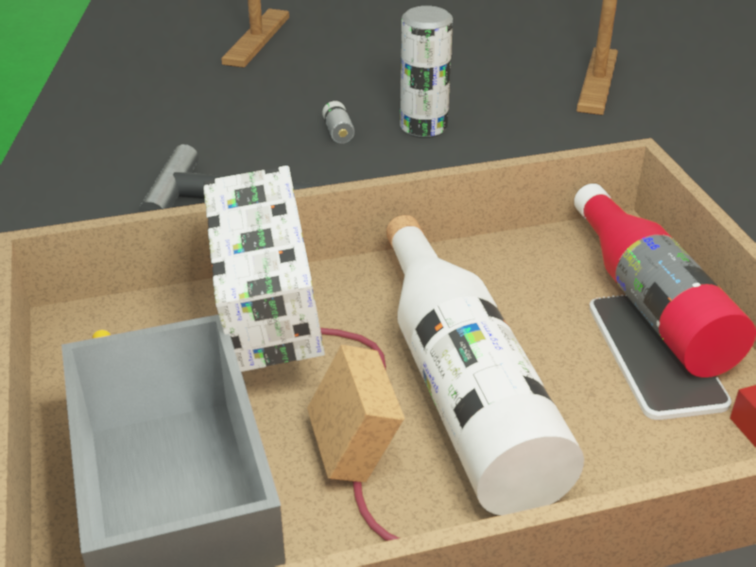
<question>Find the depth of pixel column 360, row 368. (Unit: inches) Format: JSON</question>
<answer>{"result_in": 27.6}</answer>
<question>The can at column 425, row 71: less than 20 inches from camera? Format: JSON</question>
<answer>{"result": false}</answer>
<question>I wonder if the battery at column 338, row 122 is further away from the camera than the bin at column 168, row 452. Format: JSON</question>
<answer>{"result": true}</answer>
<question>Along the viewing direction, how far away is the bottle at column 482, row 382? (Unit: inches) Format: JSON</question>
<answer>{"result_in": 27.1}</answer>
<question>what is distance between the bottle at column 482, row 382 and the battery at column 338, row 122
(Unit: inches) Format: JSON</question>
<answer>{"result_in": 18.9}</answer>
<question>Which is the far one, pixel column 262, row 385 or pixel column 260, row 81? Format: JSON</question>
<answer>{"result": "pixel column 260, row 81"}</answer>
